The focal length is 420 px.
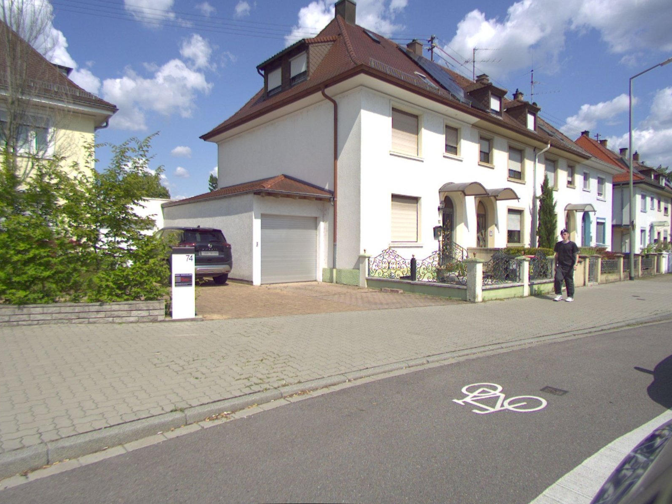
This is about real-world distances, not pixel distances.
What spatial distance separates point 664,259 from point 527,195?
322 inches

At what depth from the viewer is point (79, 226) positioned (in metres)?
6.56

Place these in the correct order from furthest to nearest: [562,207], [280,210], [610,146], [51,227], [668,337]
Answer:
[610,146], [562,207], [280,210], [668,337], [51,227]

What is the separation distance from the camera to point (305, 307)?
863 centimetres

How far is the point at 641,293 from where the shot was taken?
12.8 metres

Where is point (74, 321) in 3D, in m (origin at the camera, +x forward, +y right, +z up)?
(6.15, -4.00, -1.02)

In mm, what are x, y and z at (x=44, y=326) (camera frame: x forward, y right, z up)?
(5853, -4279, -1059)

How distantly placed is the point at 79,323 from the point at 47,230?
1.43m

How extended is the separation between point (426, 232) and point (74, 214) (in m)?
11.6

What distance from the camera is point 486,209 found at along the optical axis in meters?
18.7

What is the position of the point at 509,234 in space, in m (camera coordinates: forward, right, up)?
(19.57, 7.85, 0.75)

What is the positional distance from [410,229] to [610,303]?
621cm

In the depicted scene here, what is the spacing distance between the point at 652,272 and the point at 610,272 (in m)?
5.13

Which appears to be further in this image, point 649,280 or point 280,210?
point 649,280

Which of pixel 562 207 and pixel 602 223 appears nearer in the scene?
pixel 562 207

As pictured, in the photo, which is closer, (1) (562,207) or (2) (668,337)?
(2) (668,337)

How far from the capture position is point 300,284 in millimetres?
12987

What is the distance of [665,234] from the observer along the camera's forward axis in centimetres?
4023

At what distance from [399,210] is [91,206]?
391 inches

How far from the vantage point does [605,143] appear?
41317 millimetres

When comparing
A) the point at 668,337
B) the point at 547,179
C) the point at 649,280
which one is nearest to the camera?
the point at 668,337

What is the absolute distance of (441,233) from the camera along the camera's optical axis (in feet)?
51.4

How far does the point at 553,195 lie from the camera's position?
20.7 m
